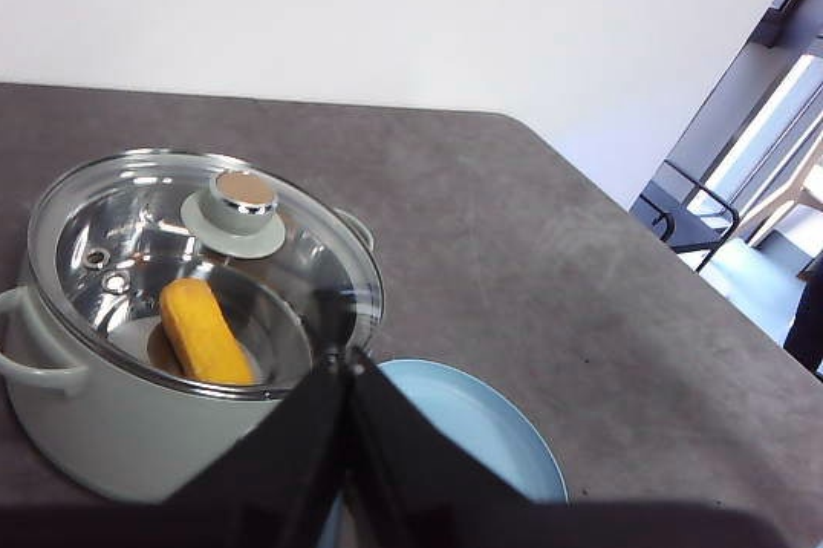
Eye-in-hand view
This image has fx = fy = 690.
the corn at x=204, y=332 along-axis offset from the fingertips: 31 centimeters
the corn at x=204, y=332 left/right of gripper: Left
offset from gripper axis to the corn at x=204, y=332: 10 centimeters to the left and 17 centimeters down
